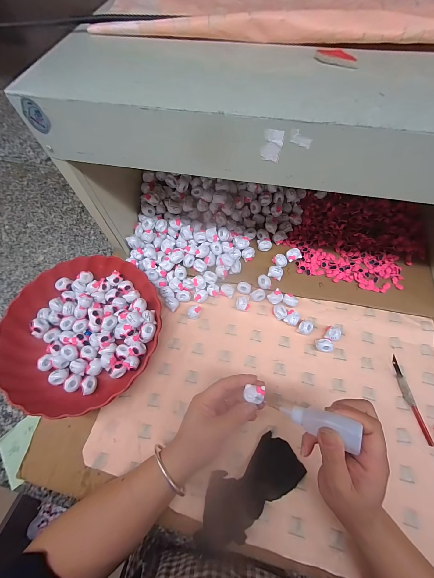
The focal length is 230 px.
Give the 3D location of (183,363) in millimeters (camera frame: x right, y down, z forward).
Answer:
(-54, 120, 368)

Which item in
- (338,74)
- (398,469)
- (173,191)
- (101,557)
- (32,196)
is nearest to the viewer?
(338,74)

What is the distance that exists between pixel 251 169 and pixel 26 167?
0.648 meters

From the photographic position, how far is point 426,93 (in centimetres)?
19.1

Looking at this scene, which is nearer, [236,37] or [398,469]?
[236,37]

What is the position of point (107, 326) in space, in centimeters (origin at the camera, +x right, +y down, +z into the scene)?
(-16.9, 5.8, 35.2)

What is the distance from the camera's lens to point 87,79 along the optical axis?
206mm

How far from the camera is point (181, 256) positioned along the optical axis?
1.318 ft

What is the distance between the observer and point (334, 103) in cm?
18.7

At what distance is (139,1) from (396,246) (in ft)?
1.750

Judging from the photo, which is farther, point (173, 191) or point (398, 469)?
point (173, 191)

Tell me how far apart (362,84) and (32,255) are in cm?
57.9

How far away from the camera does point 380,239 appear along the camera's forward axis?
0.433 m

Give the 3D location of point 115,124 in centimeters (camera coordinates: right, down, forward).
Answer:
(-9.1, -14.8, 20.5)

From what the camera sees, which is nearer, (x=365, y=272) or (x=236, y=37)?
(x=236, y=37)

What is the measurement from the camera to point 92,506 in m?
0.259

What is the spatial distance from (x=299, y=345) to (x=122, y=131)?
366 mm

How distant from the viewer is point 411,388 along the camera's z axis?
0.339 metres

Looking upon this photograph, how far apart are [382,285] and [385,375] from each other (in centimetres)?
14.9

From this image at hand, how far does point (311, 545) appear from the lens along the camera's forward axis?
0.904 feet

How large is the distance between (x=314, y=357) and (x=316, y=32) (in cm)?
39.4

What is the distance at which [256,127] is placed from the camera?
18.6 centimetres

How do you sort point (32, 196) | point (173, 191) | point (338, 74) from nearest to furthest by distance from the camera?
point (338, 74)
point (173, 191)
point (32, 196)
